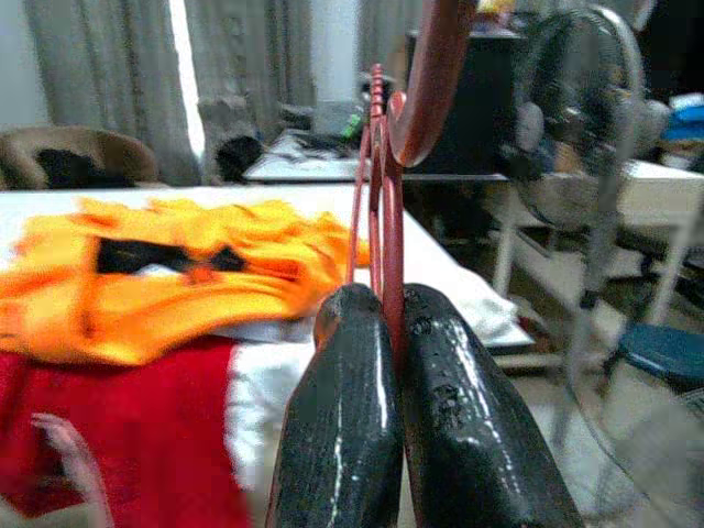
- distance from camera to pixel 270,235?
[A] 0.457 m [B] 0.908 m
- A
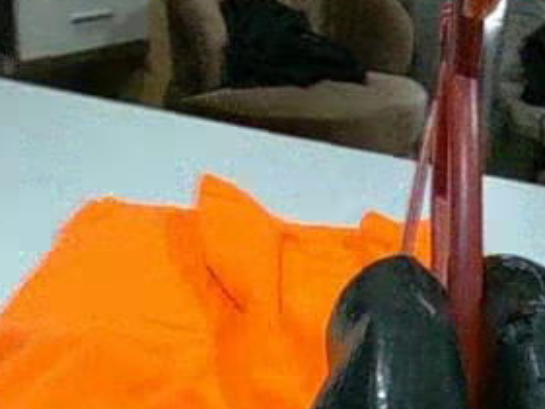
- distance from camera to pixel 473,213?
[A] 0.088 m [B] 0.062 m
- A
